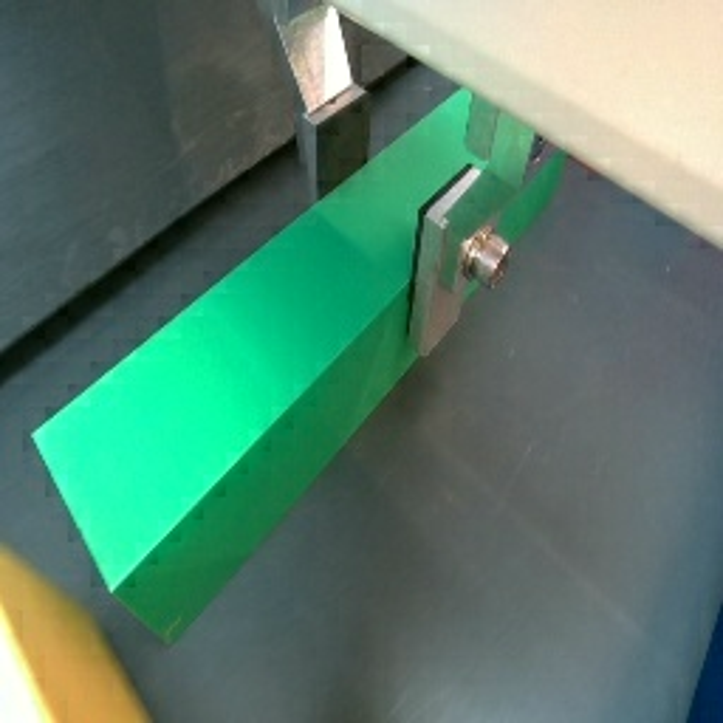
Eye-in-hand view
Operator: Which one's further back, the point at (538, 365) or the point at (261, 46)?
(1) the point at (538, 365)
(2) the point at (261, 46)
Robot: 2
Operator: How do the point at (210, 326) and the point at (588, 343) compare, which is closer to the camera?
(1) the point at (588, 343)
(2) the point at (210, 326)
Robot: 2
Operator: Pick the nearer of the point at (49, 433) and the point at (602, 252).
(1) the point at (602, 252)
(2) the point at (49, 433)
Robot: 2
